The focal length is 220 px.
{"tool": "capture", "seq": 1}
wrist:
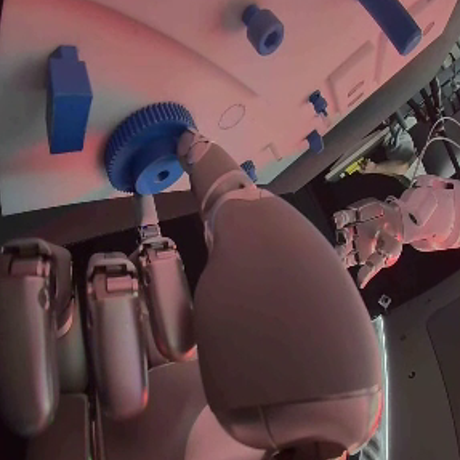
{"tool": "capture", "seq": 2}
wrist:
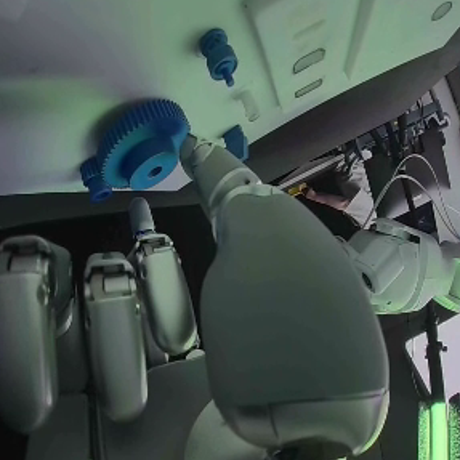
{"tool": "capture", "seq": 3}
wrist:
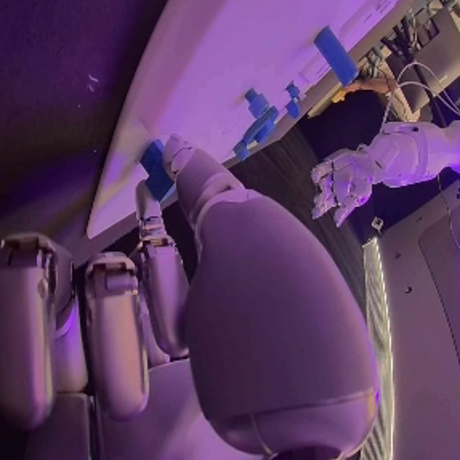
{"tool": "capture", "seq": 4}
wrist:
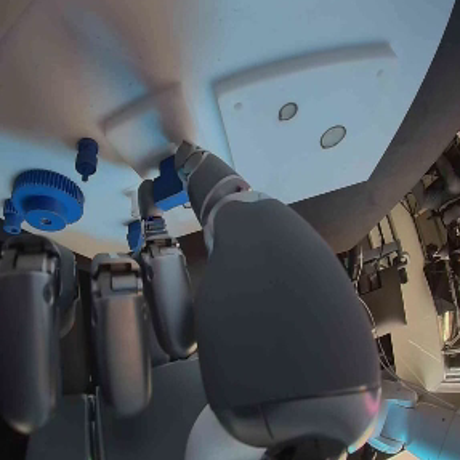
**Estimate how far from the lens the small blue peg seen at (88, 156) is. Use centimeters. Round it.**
About 11cm from the camera.

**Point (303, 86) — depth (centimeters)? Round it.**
Point (303, 86) sits about 11cm away.

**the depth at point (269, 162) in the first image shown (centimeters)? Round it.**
Maybe 30cm.

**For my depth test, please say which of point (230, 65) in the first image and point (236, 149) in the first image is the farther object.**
Point (236, 149) in the first image is the farther one.

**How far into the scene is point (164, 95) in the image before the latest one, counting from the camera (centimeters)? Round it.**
It's about 8cm away.

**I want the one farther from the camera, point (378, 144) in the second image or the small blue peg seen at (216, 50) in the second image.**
Point (378, 144) in the second image is the more distant one.

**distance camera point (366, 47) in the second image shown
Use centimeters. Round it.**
Somewhere near 12cm.

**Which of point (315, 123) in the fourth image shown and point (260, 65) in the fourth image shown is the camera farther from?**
Point (315, 123) in the fourth image shown, it's more distant.

